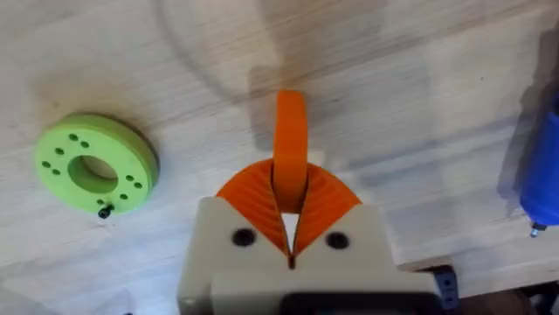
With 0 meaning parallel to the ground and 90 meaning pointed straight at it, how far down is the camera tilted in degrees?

Approximately 56 deg.

